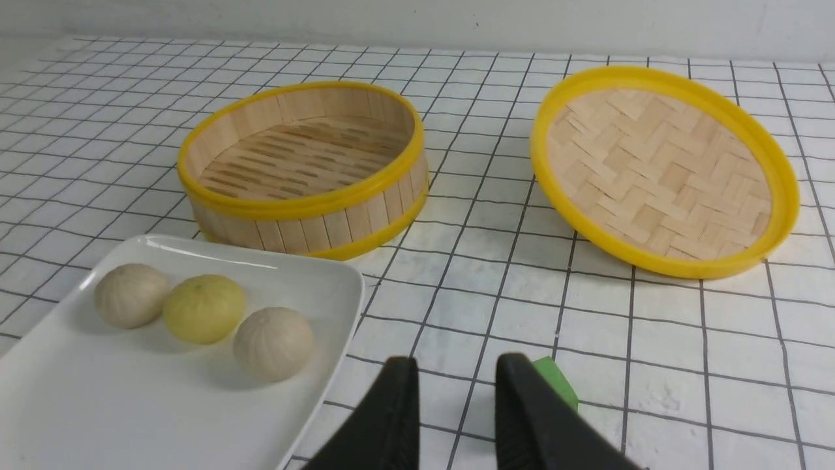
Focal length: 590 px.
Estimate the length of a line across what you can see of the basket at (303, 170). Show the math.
Real size ~ 21.6 cm
Edge pixels: (177, 170), (427, 170)
Size in the image = 427 - 177 = 250 px
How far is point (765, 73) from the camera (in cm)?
69.9
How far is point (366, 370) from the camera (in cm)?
41.2
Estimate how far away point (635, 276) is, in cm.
46.0
